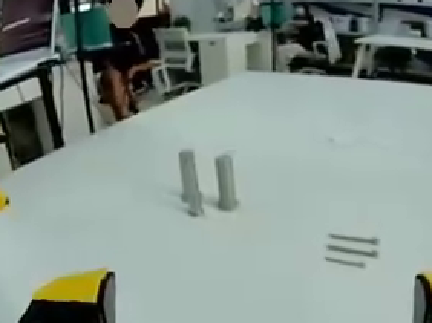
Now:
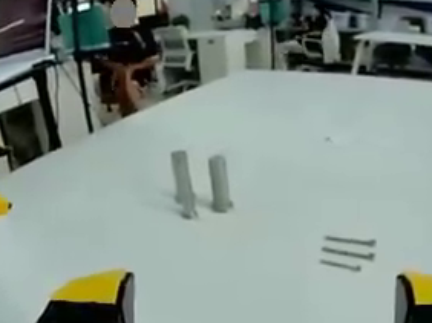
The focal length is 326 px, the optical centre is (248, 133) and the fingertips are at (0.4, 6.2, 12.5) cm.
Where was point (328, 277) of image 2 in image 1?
[333, 274]
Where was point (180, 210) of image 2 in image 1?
[186, 208]
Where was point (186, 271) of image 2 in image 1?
[192, 267]
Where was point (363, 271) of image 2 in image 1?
[367, 268]
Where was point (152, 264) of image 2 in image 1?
[156, 260]
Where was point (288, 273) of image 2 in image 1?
[294, 269]
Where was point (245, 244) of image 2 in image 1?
[252, 241]
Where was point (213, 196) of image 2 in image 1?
[219, 195]
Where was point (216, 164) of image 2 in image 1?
[223, 163]
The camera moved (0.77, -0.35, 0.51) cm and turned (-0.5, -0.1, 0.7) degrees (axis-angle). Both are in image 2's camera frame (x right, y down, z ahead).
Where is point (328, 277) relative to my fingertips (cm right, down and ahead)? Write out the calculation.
Same point in image 1: (333, 274)
Lens distortion: too large to triangulate
Estimated depth ≈ 26.2 cm
Right of the camera ≈ 7.1 cm
Down from the camera ≈ 12.7 cm
Offset = (right, down, depth) − fingertips = (7.1, 12.7, 26.2) − (0.4, 6.2, 12.5) = (6.7, 6.5, 13.7) cm
Would the fingertips close on that exact spot? no
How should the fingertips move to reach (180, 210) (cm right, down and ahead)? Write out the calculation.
Same point in image 1: (186, 208)
Lens distortion: small
Without the rotation = (186, 208) rotated by (0.5, 0.1, -0.7) degrees = (188, 206)
Shift in x = 188 − 180 = 8 px, too small to triangulate
Estimated depth ≈ 37.6 cm
Right of the camera ≈ -8.2 cm
Down from the camera ≈ 9.2 cm
Offset = (right, down, depth) − fingertips = (-8.2, 9.2, 37.6) − (0.4, 6.2, 12.5) = (-8.6, 3.0, 25.1) cm
Would the fingertips close on that exact spot? no
